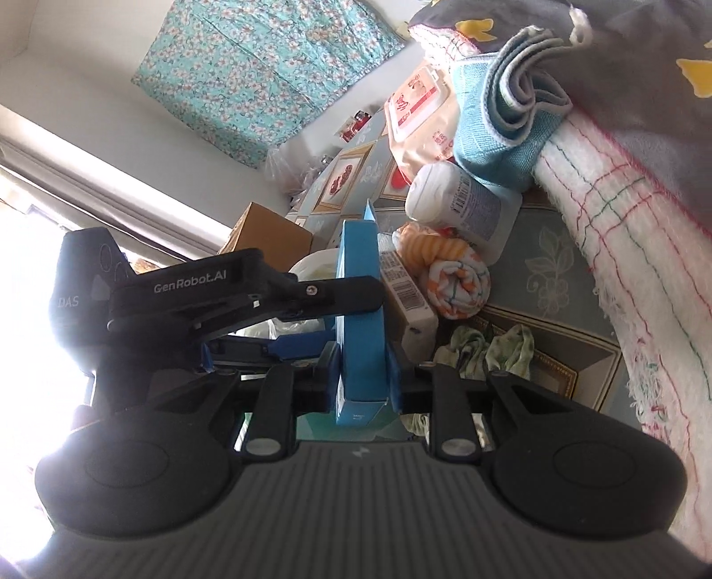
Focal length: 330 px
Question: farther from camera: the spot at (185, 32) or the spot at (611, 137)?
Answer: The spot at (185, 32)

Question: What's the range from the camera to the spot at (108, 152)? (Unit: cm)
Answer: About 143.7 cm

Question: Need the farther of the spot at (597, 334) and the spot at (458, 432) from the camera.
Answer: The spot at (597, 334)

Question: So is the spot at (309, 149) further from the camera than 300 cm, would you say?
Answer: No

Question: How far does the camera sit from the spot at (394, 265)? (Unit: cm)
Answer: About 22.6 cm

